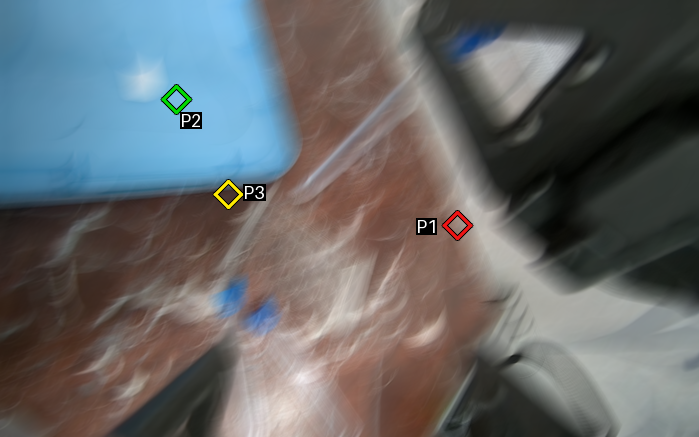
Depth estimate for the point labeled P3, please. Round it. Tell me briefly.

From the lens, the point labeled P3 is about 9 inches away.

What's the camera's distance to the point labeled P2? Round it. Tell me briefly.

The point labeled P2 sits 9 inches from the camera.

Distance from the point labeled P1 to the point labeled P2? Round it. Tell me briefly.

Going straight from the point labeled P2 to the point labeled P1 covers 19 inches.

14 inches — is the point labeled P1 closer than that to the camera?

No.

